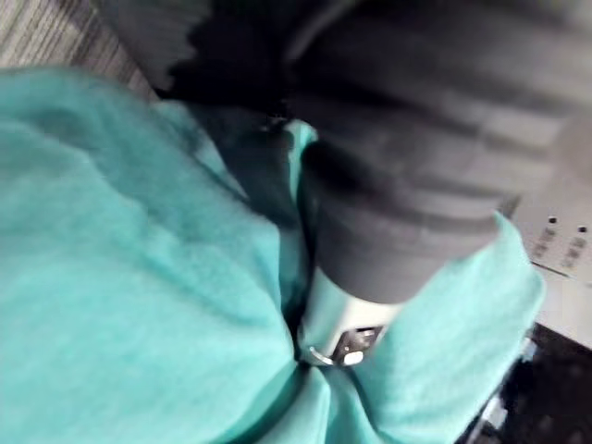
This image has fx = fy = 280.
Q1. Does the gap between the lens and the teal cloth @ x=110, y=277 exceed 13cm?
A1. nope

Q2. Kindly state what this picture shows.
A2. The picture shows a close view of a dark ribbed object with a silver end pressed against a gathered teal fabric.

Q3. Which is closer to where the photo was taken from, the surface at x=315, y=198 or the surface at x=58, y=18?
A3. surface at x=315, y=198

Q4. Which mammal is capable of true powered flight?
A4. The bat

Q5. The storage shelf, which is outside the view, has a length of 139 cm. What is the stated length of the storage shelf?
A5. 139 cm

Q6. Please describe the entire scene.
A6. A dark, ribbed covering leads down to a silver part that meets a bunched teal cloth. The cloth fills much of the lower and left portions of the view. A pale panel with small dark dots and markings is visible at the right, and a dark surface and a striped, greyish area appear at the upper left.

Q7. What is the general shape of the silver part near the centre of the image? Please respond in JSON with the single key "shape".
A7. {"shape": "cylindrical"}

